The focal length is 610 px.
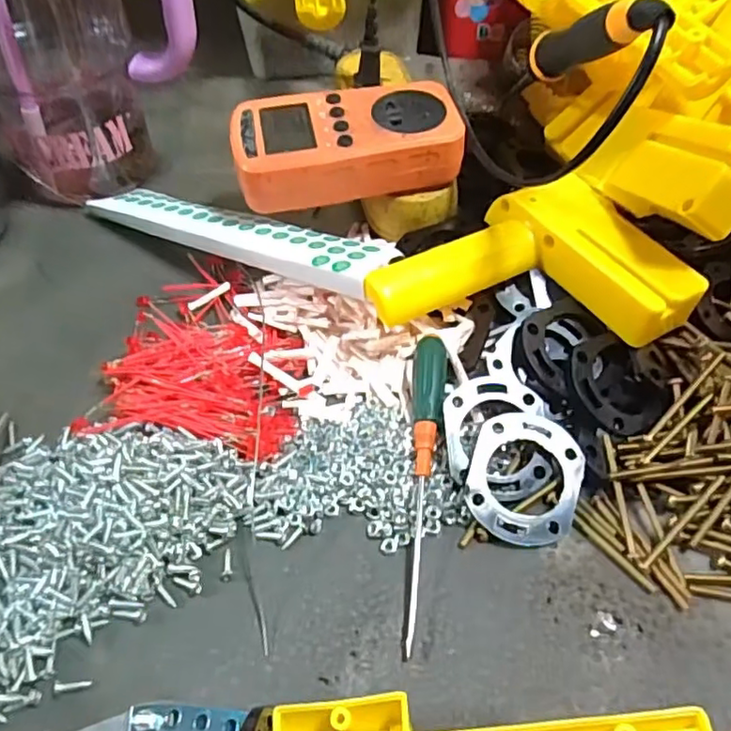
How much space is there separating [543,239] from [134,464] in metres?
0.23

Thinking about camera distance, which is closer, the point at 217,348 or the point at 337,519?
the point at 337,519

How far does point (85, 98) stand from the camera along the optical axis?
38.6 cm

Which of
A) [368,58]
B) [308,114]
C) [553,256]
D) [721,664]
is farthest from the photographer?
[368,58]

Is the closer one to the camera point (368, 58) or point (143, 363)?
point (143, 363)

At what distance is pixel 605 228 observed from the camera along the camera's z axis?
1.027 feet

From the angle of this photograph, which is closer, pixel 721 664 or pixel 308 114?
pixel 721 664

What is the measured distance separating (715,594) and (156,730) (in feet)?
0.75

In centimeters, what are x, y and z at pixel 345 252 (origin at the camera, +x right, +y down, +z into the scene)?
(-1.1, -5.9, 31.7)

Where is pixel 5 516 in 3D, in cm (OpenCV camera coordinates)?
(-16.7, 7.0, 28.2)

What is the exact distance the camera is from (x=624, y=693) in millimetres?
231

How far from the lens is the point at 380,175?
13.46 inches

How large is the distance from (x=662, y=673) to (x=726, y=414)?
0.12 meters

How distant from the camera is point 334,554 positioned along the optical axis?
274mm

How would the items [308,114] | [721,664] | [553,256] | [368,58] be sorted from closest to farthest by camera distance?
1. [721,664]
2. [553,256]
3. [308,114]
4. [368,58]

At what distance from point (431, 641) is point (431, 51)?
465 millimetres

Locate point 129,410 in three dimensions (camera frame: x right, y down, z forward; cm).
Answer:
(-11.8, 2.2, 30.5)

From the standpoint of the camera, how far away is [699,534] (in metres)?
0.26

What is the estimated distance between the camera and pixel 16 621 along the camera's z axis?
0.25m

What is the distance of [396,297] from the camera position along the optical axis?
29.4cm

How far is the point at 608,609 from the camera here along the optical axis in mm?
251

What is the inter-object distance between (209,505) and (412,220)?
202 millimetres

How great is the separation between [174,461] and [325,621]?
99 millimetres
